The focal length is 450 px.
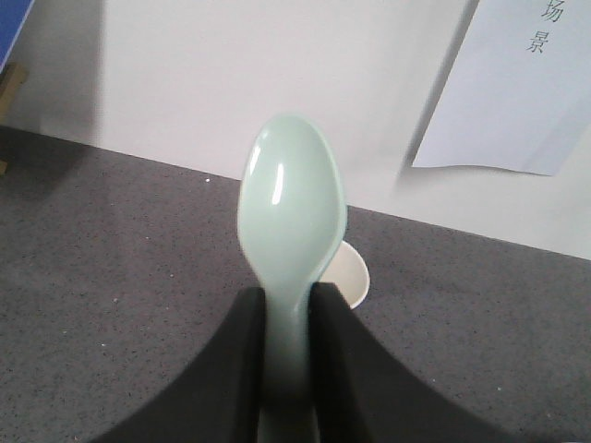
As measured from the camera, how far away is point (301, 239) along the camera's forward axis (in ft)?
0.412

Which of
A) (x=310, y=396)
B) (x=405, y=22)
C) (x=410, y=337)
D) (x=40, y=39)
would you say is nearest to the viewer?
(x=310, y=396)

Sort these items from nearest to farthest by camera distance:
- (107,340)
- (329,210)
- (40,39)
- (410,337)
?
1. (329,210)
2. (107,340)
3. (410,337)
4. (40,39)

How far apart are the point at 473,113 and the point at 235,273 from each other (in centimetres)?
33.3

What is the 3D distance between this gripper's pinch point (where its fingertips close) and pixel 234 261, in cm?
42.2

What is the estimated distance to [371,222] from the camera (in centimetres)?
62.0

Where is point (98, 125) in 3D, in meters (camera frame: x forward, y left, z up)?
(0.672, 0.273, 0.110)

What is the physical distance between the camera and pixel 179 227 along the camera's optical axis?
0.572 meters

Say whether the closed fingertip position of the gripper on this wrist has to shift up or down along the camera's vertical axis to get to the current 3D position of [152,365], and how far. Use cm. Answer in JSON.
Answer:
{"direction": "down", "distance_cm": 11.8}

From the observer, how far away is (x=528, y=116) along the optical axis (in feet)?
1.802

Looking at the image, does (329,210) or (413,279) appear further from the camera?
(413,279)

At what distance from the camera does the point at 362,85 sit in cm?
58.0

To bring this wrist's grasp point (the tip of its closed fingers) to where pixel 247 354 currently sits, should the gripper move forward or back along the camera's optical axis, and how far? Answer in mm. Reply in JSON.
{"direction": "back", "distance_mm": 36}

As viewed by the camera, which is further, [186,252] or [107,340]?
[186,252]

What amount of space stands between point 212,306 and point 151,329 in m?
0.064

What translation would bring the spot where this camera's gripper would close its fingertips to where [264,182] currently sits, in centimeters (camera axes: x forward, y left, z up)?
(1.1, 0.6, 3.6)

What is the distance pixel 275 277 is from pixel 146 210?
0.502m

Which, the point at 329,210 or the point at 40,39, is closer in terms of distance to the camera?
the point at 329,210

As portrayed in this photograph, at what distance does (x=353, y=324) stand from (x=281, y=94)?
53.4 cm

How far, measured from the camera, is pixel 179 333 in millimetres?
447

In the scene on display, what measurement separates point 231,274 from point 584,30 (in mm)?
466

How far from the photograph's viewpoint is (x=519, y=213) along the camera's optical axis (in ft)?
2.155

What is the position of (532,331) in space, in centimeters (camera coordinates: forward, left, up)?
(50.3, -27.0, -14.3)

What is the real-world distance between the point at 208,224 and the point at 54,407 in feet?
0.867

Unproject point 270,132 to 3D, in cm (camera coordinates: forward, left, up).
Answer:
(14.0, 0.5, 2.1)

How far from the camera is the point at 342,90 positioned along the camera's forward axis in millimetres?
588

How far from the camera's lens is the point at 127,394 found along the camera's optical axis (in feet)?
1.288
